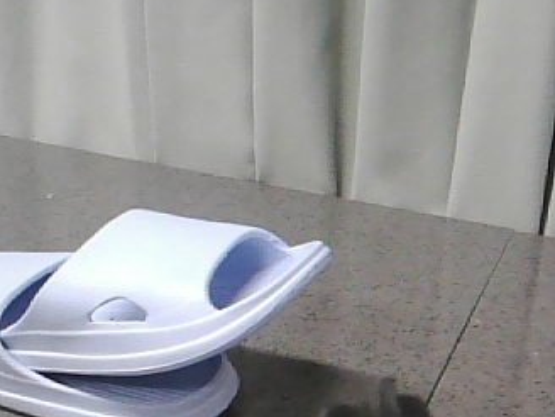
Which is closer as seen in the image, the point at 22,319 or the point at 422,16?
the point at 22,319

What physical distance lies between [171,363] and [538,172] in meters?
0.449

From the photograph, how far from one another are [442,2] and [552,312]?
0.302 m

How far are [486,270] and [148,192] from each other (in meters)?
0.332

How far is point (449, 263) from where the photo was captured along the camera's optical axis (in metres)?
0.668

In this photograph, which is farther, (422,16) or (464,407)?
(422,16)

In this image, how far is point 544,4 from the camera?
2.249ft

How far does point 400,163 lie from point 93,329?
439 mm

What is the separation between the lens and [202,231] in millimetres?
447

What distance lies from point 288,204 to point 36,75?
33.4 cm

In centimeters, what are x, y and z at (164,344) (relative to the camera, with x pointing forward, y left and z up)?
(40.1, 5.3, -6.5)

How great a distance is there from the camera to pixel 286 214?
0.765 m

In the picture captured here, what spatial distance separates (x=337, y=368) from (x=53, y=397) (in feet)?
0.540

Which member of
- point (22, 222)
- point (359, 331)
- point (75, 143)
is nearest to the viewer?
point (359, 331)

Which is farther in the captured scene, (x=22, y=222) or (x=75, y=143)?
(x=75, y=143)

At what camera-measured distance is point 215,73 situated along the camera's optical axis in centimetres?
83.5

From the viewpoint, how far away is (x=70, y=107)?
92.9 centimetres

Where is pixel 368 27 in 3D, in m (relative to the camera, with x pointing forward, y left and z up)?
(0.754, -0.082, 0.162)

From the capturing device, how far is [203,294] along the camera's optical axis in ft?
1.328

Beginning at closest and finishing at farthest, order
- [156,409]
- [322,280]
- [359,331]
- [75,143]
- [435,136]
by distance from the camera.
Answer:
[156,409], [359,331], [322,280], [435,136], [75,143]

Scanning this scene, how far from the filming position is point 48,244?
0.679 metres

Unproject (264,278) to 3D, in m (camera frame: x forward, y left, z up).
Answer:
(0.432, 0.006, -0.036)

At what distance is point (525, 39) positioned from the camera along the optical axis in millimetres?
701
